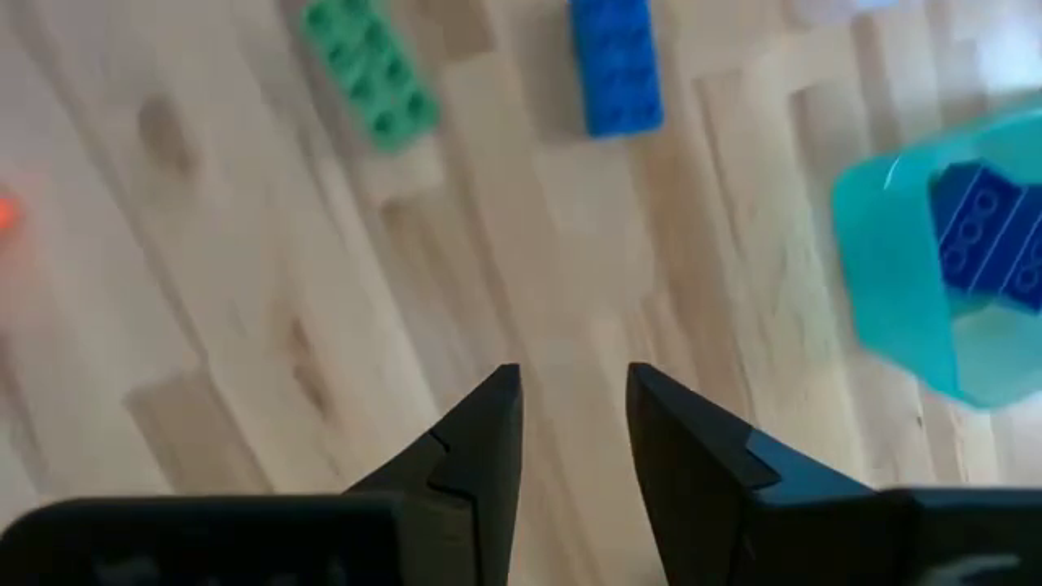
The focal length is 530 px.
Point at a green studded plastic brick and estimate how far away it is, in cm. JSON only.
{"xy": [349, 31], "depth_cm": 21.9}
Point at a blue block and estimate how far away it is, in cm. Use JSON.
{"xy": [612, 31], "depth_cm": 23.4}
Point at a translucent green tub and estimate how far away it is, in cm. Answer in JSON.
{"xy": [906, 318], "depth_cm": 26.2}
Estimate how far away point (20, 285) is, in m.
0.227
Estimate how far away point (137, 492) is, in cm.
25.0
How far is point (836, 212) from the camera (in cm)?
28.3
